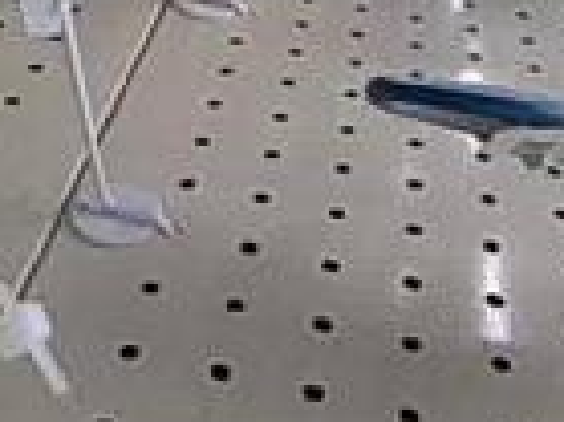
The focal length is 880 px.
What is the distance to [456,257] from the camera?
1.090ft

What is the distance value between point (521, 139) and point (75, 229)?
0.152m

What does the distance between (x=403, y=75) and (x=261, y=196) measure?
0.122 m

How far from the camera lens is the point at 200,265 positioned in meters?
0.305

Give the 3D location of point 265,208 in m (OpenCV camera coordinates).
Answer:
(-0.007, -0.001, 0.334)

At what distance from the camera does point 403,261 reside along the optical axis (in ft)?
1.065

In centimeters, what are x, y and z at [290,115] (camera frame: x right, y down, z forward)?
(0.2, -4.1, 38.5)

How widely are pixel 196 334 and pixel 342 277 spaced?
0.060m

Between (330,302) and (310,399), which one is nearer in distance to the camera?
(310,399)

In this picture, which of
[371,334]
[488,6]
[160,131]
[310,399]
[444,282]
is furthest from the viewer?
[488,6]

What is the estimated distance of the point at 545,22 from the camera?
0.492 m

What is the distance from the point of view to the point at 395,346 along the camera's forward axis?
0.292m

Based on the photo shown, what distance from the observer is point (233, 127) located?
371 mm

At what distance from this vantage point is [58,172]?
33.0 centimetres

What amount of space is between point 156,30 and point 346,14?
0.103 meters

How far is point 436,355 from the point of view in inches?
11.52

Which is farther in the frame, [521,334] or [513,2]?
[513,2]

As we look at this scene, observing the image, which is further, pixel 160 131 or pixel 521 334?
pixel 160 131

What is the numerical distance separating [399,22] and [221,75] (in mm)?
115

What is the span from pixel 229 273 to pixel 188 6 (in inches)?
7.53

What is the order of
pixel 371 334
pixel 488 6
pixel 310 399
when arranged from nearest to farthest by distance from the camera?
pixel 310 399 < pixel 371 334 < pixel 488 6

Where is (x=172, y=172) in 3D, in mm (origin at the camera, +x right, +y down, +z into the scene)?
(-44, -15, 342)

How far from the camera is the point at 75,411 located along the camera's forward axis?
25.0 cm
